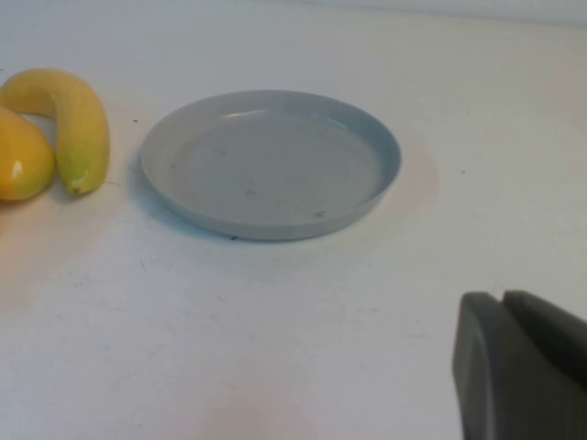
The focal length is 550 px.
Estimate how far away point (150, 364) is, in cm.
28.5
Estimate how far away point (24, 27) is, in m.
0.649
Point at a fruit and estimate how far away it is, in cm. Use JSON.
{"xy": [27, 162], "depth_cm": 36.4}
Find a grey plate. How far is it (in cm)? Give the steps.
Location: (271, 164)
Edges: (142, 165), (399, 165)
Span in pixels = 399 - 142 = 257 px
Real span ~ 18.7 cm
Distance from the camera = focal length * real span / span in pixels = 550 * 18.7 / 257 = 40.0 cm
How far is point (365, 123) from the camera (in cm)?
45.8
